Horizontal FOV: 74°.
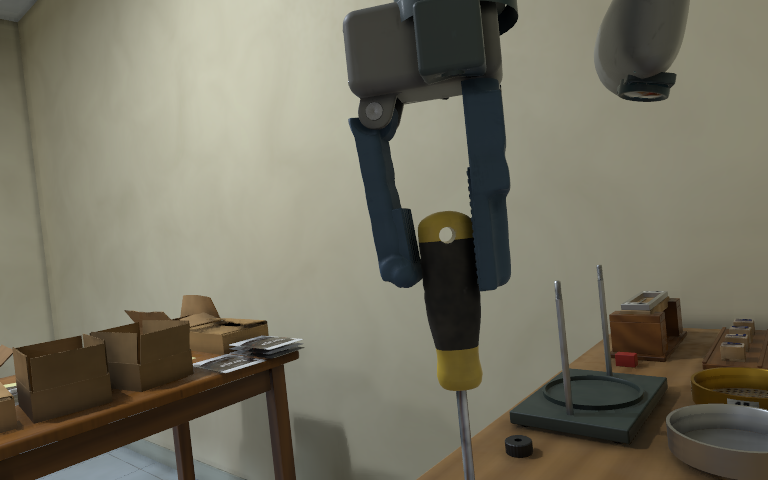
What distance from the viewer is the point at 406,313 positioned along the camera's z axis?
59.67 inches

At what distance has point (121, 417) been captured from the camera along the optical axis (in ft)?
3.517

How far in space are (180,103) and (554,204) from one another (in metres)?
1.711

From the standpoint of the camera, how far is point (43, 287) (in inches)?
135.31

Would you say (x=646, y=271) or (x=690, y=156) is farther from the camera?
(x=646, y=271)

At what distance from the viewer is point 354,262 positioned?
5.359ft

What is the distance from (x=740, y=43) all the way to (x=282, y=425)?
1386 millimetres

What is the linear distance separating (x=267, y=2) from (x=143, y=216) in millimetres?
1277

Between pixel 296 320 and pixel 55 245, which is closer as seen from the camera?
pixel 296 320

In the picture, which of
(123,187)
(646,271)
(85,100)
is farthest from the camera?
(85,100)

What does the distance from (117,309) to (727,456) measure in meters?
2.931

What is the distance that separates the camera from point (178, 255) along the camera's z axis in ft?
7.647

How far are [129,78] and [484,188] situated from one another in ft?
8.798

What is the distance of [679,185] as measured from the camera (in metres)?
1.039

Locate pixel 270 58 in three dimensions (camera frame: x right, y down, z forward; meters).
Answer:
(-0.403, -0.644, 1.813)

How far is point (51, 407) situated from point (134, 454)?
6.587 ft

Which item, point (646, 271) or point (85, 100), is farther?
point (85, 100)

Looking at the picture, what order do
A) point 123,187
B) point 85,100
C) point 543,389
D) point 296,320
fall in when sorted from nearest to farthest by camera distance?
point 543,389
point 296,320
point 123,187
point 85,100

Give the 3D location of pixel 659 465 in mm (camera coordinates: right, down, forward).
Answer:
(275, 225, 510)

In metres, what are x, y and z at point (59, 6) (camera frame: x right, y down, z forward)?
(-1.880, -1.353, 2.960)

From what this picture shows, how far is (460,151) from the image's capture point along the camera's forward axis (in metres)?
1.355

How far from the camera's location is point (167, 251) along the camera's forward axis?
7.847ft

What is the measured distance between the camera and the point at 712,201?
100.5cm
